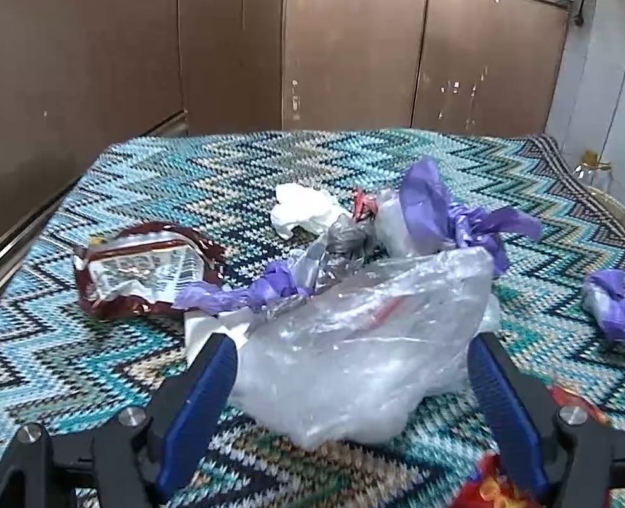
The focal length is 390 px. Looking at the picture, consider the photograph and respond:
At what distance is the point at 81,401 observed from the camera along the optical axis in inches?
7.22

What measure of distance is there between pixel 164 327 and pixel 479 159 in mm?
398

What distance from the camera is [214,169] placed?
1.289ft

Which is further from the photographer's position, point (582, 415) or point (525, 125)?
point (525, 125)

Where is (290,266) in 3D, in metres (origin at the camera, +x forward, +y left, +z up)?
(0.253, 0.014, -0.008)

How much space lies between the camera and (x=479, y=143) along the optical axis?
0.463 meters

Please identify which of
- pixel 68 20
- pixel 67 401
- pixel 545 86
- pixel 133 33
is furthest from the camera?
pixel 545 86

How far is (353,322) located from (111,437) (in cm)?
10.8

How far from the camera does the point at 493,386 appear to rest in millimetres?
92

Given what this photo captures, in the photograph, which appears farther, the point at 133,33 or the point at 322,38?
the point at 322,38

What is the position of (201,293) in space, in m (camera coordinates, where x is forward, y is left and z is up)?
(0.200, 0.059, -0.021)

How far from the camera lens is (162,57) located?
0.591m

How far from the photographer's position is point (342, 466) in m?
0.167

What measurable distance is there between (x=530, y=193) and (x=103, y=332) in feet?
1.383

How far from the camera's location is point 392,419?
153 millimetres

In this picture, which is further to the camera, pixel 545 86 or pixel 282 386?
pixel 545 86

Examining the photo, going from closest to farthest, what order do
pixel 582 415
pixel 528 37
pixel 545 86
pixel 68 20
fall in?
1. pixel 582 415
2. pixel 68 20
3. pixel 528 37
4. pixel 545 86

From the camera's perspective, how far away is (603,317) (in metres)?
0.207

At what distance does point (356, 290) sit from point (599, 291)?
7.79 inches

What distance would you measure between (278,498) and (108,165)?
396 mm

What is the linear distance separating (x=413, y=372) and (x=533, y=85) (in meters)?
1.218

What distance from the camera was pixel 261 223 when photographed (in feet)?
1.059

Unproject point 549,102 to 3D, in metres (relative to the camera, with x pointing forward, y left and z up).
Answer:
(1.016, -0.760, 0.490)
